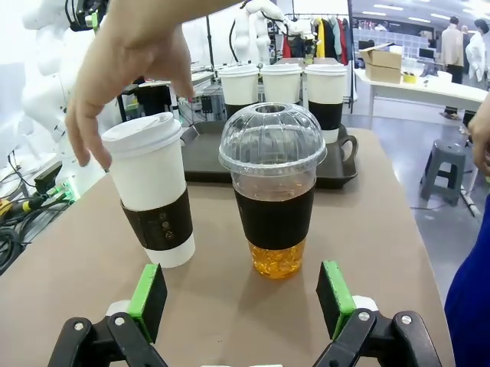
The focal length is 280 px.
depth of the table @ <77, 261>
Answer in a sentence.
It's roughly 33.4 centimeters from the lens.
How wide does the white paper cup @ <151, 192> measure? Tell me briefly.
About 7.2 centimeters.
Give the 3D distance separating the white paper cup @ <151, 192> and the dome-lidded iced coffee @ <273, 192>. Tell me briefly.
Close to 11.8 centimeters.
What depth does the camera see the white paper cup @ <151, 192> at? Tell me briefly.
25.6 centimeters or so.
